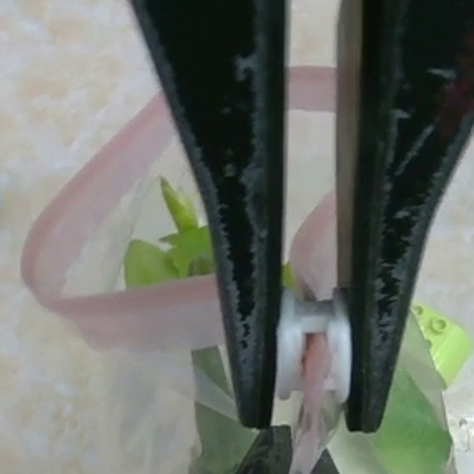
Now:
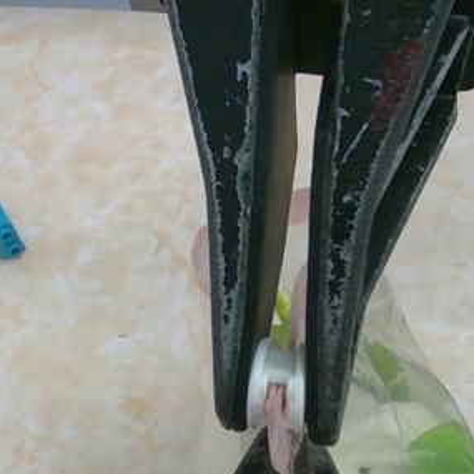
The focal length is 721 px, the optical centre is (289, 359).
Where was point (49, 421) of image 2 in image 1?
[80, 382]
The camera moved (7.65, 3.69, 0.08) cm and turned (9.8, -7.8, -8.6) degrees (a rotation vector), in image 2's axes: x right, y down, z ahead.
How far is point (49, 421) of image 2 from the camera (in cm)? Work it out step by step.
Same point in image 1: (80, 382)
Lens distortion: small
With the camera's turn undone = (80, 382) rotated by (-9.8, 7.8, 8.6) degrees = (170, 480)
Shift in x = 170 - 49 = 121 px
Pixels from centre = 170 - 289 = -119 px
Depth = (focal length × move right - pixels from centre × move ahead) / shift = (721 × 7.65 - (-119) × 0.08) / 121 = (5515.65 - (-9.52)) / 121 = 5525.17 / 121 = 45.7 cm
